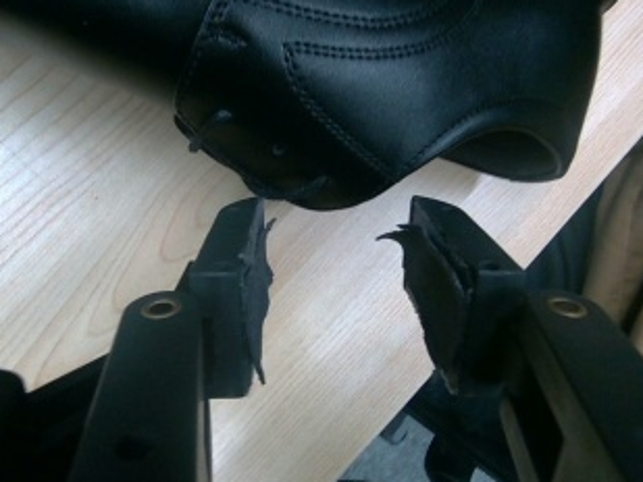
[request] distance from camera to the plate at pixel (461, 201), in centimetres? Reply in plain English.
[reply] I'd need a view that shows the plate, and this one doesn't.
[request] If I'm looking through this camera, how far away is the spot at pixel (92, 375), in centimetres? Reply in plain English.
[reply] It's 7.1 centimetres away.
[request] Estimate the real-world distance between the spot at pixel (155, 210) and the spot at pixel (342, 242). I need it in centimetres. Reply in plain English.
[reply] They're about 8.5 centimetres apart.
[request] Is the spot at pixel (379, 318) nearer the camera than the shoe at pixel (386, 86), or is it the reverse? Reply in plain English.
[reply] I'd say the shoe at pixel (386, 86).
